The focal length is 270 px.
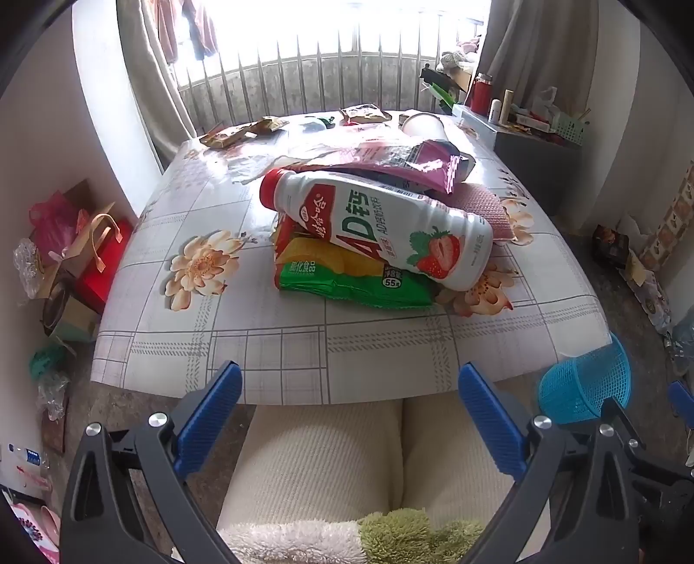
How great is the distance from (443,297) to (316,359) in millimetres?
116

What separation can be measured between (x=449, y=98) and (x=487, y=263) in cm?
134.0

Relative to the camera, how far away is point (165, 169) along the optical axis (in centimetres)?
95.2

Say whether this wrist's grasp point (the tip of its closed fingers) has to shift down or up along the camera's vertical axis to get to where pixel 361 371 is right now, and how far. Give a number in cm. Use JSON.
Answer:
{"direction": "down", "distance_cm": 2.1}

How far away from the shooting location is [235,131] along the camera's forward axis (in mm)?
472

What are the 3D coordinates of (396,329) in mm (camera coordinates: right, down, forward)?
(37, 29, 201)

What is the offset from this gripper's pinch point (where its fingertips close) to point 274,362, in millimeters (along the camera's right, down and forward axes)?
(-54, 17, 59)

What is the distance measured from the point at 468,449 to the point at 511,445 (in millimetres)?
138

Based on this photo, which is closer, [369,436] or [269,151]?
[369,436]

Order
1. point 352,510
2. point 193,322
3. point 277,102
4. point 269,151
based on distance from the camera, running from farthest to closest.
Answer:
point 277,102 → point 269,151 → point 193,322 → point 352,510

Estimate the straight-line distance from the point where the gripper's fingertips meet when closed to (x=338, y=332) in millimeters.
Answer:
72

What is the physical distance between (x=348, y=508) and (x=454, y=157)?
327mm

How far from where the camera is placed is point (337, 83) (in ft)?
5.08

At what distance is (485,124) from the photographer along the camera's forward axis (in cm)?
73.1

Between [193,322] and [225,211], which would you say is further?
[225,211]

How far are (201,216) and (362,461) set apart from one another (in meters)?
0.33

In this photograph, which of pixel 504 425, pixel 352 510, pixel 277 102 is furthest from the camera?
pixel 277 102

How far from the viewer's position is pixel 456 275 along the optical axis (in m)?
0.18

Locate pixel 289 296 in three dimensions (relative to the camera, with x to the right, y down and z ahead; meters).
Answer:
(-0.049, 0.003, 0.223)

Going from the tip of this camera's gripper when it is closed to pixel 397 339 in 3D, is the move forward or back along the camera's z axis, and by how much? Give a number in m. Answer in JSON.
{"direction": "forward", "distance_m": 0.067}

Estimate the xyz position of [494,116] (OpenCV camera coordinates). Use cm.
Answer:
(54.5, -65.2, 72.2)

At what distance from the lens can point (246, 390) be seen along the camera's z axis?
0.585 ft

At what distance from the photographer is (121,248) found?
731 mm

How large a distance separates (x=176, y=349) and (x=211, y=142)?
49.2 cm

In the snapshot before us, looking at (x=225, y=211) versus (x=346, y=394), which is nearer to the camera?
(x=346, y=394)

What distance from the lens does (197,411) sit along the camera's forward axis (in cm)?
7.3

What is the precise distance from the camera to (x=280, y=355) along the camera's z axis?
0.631 ft
